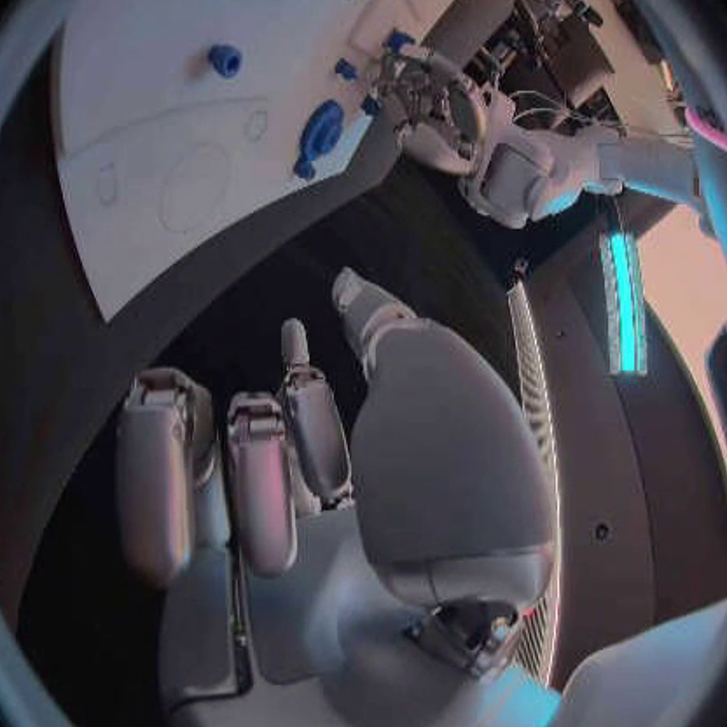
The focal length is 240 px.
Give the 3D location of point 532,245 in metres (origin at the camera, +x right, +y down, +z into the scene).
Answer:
(1.940, -1.097, 2.189)

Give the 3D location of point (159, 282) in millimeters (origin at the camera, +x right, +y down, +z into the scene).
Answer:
(-187, -62, 164)

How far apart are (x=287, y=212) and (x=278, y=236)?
0.045 m

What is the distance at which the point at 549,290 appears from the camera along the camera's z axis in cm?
197.6

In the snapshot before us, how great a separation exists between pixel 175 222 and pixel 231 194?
0.061 m

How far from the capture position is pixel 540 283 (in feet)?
7.027

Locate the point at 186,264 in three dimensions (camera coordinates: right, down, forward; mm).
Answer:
(-178, -81, 190)

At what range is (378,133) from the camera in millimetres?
389

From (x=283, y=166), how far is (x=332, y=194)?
0.841ft

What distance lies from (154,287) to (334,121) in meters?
0.228

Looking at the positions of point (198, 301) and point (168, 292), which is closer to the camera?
point (168, 292)

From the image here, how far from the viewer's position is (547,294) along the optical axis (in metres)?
1.984

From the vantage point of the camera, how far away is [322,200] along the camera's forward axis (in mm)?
423

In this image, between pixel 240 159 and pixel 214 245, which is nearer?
pixel 240 159

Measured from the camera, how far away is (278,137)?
0.175 m

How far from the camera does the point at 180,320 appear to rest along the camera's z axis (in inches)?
9.21

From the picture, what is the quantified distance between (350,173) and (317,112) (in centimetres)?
27.7

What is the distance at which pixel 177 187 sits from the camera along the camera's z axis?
11.5cm

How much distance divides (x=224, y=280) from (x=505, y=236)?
2.874 meters

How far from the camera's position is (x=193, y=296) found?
0.232 meters
